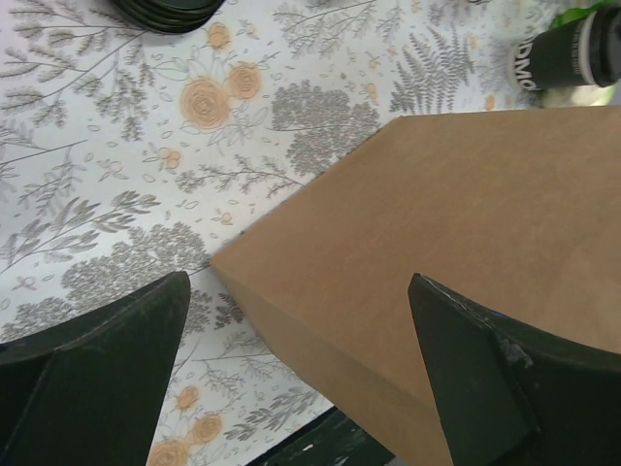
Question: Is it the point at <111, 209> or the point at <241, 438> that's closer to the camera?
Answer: the point at <111, 209>

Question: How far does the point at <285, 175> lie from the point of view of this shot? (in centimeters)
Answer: ~35.3 centimetres

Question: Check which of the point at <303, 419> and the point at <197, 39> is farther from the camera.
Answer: the point at <303, 419>

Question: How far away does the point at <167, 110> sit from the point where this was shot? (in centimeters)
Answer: ~29.0 centimetres

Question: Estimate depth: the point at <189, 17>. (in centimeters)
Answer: ~25.7 centimetres

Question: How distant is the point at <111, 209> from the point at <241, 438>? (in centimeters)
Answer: ~24.6 centimetres

